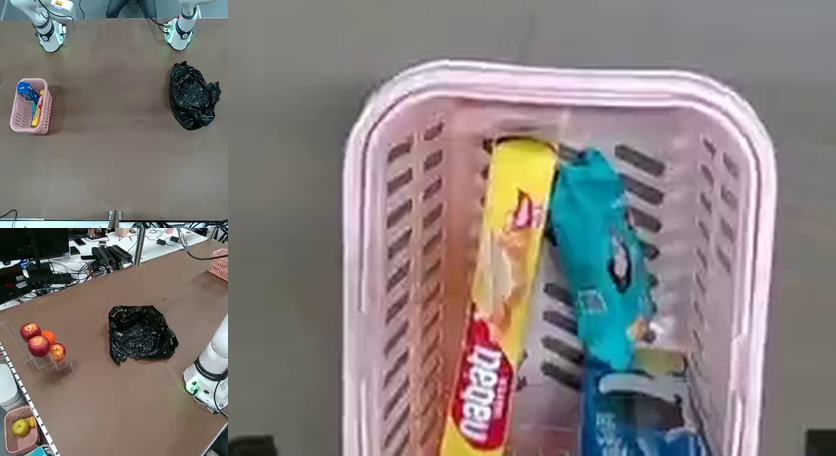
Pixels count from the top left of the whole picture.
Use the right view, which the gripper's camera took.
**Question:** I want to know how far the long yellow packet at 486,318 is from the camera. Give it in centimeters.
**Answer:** The camera is 48.9 centimeters from the long yellow packet at 486,318.

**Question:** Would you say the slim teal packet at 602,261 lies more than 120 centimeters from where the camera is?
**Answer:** No.

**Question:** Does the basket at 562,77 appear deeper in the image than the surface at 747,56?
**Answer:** No.

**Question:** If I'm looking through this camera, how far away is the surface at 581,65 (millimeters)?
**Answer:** The surface at 581,65 sits about 547 millimeters away.

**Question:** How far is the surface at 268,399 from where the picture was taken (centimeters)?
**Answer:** The camera is 62.0 centimeters from the surface at 268,399.

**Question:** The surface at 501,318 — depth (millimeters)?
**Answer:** 486 millimeters from the camera.

